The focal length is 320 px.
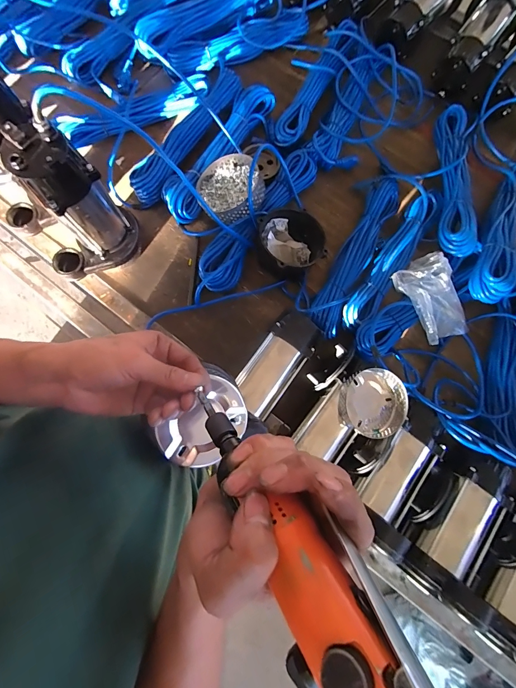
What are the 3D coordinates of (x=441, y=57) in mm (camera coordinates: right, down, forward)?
(433, -675, 730)

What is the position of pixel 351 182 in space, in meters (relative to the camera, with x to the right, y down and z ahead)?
(0.213, -0.370, 0.715)

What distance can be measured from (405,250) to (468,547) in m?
0.521

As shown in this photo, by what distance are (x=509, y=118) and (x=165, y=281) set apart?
875 millimetres

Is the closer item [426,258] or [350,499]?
[350,499]

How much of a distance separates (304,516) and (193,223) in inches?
25.49

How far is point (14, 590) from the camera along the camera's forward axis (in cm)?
19.9

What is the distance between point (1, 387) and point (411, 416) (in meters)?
0.563

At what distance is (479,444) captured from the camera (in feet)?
1.677

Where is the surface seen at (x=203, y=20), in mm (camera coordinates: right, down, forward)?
(-127, -749, 716)

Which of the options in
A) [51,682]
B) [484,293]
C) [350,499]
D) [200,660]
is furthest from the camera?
[484,293]

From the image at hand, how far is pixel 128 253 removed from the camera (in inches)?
23.96

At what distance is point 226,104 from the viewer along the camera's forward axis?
0.708m

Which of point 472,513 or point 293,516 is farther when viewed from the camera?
point 472,513

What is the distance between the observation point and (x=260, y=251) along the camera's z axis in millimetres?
651

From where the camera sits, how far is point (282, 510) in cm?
17.4

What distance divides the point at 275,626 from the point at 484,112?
1880mm

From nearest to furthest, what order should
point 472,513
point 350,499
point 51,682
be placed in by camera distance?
1. point 350,499
2. point 51,682
3. point 472,513

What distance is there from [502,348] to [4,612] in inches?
30.39

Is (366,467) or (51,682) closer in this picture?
(51,682)

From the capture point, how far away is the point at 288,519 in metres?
0.170

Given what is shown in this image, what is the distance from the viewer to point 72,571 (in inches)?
8.93

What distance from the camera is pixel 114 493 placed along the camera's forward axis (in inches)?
11.53
